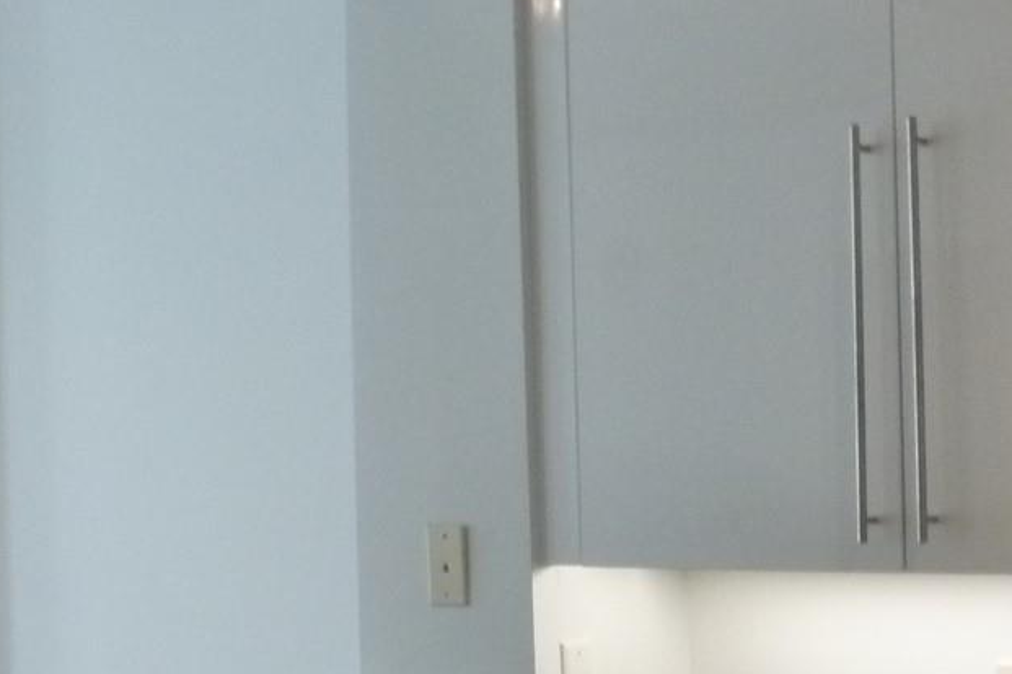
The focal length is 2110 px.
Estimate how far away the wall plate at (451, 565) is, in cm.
297.3
